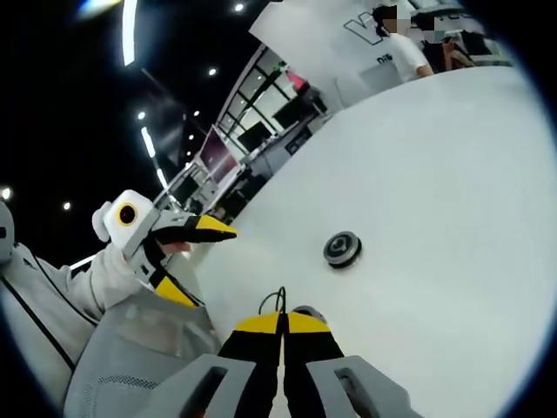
How far off is the surface at <262, 204> from whoever took this picture? (Unit: millimetres)
approximately 574 millimeters
Need depth of the surface at <177, 289> from the camera. (Unit: millimetres)
approximately 175 millimeters
Where along the depth axis is the surface at <257, 135>, counting from the camera? (Unit: millimetres)
approximately 2606 millimeters
Distance of the surface at <377, 310> from the lens? (Unit: millimetres)
approximately 129 millimeters
For this image, determine the depth of the surface at <143, 174>. (Unit: millimetres)
approximately 3326 millimeters
which of the surface at <258, 208> and the surface at <216, 368> does the camera see from farther away
the surface at <258, 208>
Distance of the surface at <216, 368> relative to the surface at <177, 289>? (Unit: millimetres)
approximately 162 millimeters
